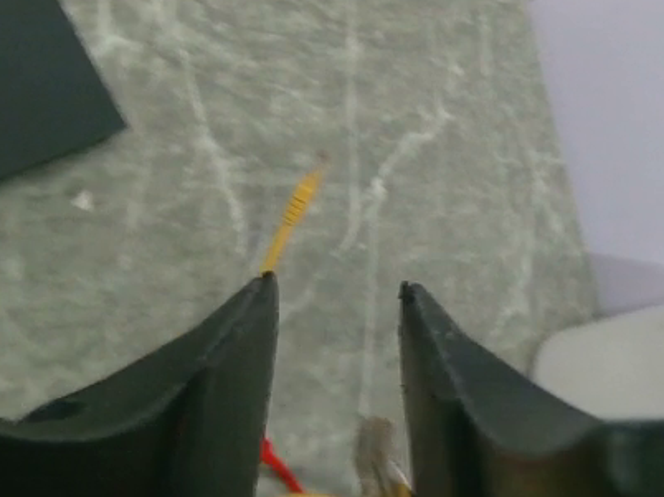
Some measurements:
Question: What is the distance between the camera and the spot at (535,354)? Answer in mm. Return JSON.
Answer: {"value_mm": 607}

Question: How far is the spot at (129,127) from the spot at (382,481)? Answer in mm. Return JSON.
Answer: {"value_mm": 265}

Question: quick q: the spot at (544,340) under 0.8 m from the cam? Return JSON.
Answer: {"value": true}

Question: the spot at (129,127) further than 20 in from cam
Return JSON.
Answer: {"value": false}

